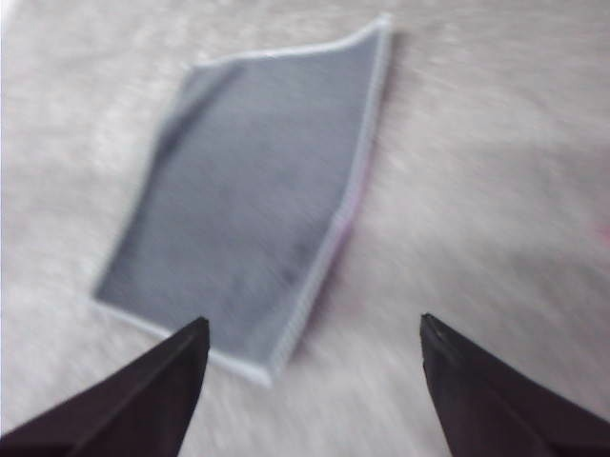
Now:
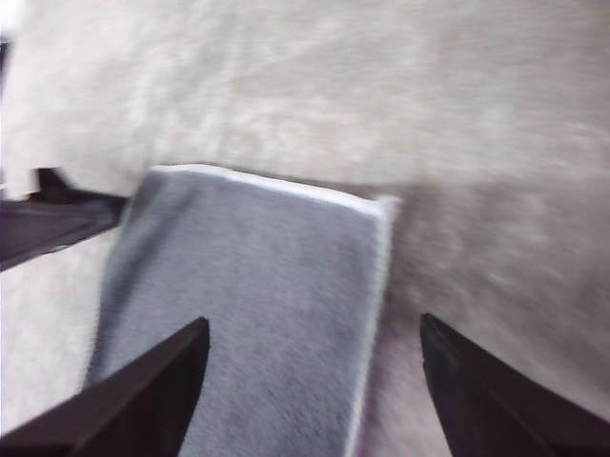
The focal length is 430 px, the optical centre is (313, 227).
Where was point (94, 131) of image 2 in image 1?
[127, 62]
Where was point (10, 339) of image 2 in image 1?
[16, 235]
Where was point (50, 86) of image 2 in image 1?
[65, 43]
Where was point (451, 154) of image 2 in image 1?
[410, 14]
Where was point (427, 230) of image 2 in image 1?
[399, 48]
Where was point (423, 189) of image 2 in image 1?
[396, 32]
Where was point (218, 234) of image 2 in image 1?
[257, 91]
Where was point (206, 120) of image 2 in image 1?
[243, 32]
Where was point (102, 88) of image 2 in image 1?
[134, 33]
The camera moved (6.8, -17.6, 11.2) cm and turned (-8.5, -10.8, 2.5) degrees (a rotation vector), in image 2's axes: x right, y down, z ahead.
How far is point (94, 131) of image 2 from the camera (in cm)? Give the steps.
In image 1: (127, 62)
Lens distortion: small
Corrected for the turn = (127, 62) rotated by (8.5, 10.8, -2.5) degrees = (200, 4)
Parallax in y = 4 - 131 = -127 px
Pixels from centre = 4 - 227 = -223 px
Depth = (focal length * move down - pixels from centre * move ahead) / parallax = (430 * (-17.6) - (-223) * 11.2) / (-127) = (-7568 - (-2497.6)) / (-127) = -5070.4 / (-127) = 39.9 cm
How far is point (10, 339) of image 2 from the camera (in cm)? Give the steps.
In image 1: (16, 235)
Lens distortion: small
Corrected for the turn = (16, 235) rotated by (8.5, 10.8, -2.5) degrees = (121, 183)
Parallax in y = 183 - 339 = -156 px
Pixels from centre = 183 - 227 = -44 px
Depth = (focal length * move down - pixels from centre * move ahead) / parallax = (430 * (-17.6) - (-44) * 11.2) / (-156) = (-7568 - (-492.8)) / (-156) = -7075.2 / (-156) = 45.4 cm
